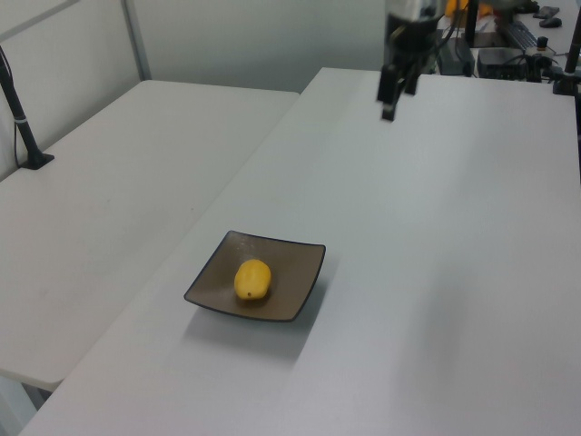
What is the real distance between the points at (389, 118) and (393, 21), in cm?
15.4
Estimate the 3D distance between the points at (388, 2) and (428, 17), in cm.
6.3
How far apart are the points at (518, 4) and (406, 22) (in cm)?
17.3
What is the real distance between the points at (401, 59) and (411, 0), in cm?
9.3
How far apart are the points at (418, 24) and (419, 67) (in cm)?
10.5
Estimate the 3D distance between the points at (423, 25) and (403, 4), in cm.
4.7
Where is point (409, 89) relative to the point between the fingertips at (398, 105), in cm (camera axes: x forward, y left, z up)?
1.9, -2.4, 3.2
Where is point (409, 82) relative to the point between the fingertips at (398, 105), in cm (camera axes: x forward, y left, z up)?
1.1, -2.2, 4.2
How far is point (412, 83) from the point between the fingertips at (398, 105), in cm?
4.9
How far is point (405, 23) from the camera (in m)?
0.814
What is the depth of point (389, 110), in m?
0.880
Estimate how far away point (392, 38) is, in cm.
82.6
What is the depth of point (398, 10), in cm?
78.5
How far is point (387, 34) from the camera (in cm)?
83.8
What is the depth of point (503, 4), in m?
0.686
